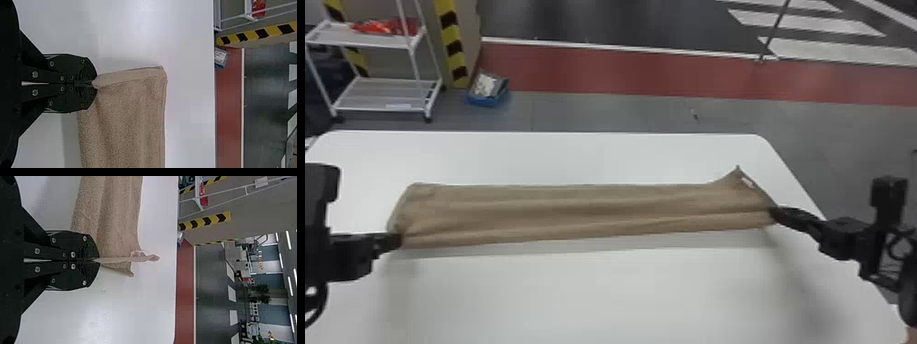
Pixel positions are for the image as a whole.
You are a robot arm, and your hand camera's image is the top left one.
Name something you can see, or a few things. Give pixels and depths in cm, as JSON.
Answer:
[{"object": "towel", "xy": [122, 118], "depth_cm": 25.1}]

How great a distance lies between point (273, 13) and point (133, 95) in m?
1.858

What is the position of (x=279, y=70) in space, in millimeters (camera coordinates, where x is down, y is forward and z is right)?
(-361, 4162, 3640)

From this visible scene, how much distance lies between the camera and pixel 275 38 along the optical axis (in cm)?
173.6

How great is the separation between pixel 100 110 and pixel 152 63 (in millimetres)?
122

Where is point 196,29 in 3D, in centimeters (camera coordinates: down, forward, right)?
(-12.7, 35.3, 11.2)

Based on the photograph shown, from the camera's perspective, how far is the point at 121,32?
0.779ft

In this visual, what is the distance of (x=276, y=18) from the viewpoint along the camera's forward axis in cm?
146.2

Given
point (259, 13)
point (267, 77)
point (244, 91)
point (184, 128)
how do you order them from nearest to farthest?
point (184, 128) → point (259, 13) → point (244, 91) → point (267, 77)

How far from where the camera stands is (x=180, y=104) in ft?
1.089

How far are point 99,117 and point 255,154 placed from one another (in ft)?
13.104

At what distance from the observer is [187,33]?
0.334 meters

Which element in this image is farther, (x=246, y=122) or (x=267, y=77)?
(x=267, y=77)

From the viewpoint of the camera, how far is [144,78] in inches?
10.53

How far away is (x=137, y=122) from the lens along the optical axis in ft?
0.876

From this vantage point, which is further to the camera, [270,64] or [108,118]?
[270,64]

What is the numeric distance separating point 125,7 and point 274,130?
206.65 inches

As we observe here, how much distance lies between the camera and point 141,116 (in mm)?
271
